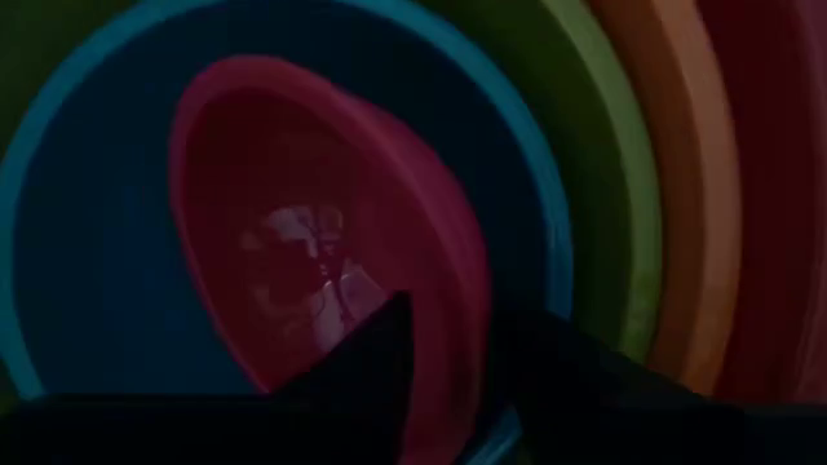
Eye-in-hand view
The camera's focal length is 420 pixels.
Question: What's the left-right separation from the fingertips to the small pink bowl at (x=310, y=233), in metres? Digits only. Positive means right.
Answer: -0.041

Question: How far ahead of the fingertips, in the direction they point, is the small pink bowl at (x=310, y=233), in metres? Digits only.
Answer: 0.019

